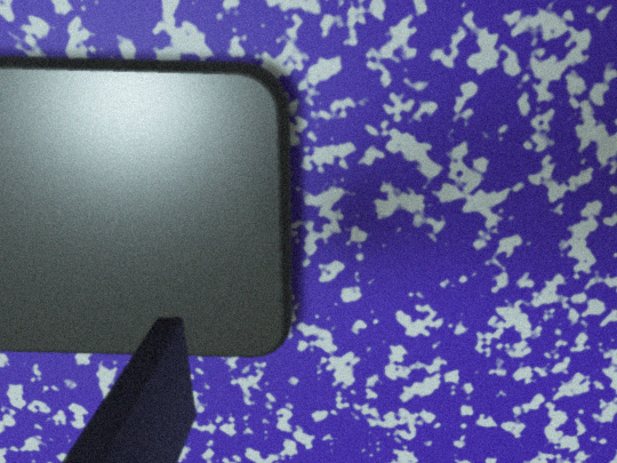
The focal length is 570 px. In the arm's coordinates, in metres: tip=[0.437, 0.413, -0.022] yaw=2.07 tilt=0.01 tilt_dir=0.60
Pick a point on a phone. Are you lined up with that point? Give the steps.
Phone: pixel (74, 204)
Spot straight below the gripper: (398, 242)
Offset right in the image ≈ -0.070 m
Offset up in the image ≈ 0.013 m
Image right, in the arm's axes = (cos(yaw), sin(yaw)) = (cos(2.07), sin(2.07)) = (-0.479, 0.878)
Image up, in the arm's axes = (-sin(yaw), cos(yaw)) = (-0.878, -0.479)
Move = offset right × image right + offset up × image up = -0.070 × (-0.479, 0.878) + 0.013 × (-0.878, -0.479) = (0.022, -0.068) m
New position = tip + move = (0.437, 0.413) + (0.022, -0.068) = (0.459, 0.345) m
Length of the move = √(0.022² + (-0.068)²) = 0.071 m
Lined up (within 0.02 m)? 0.071 ≥ 0.02, so no
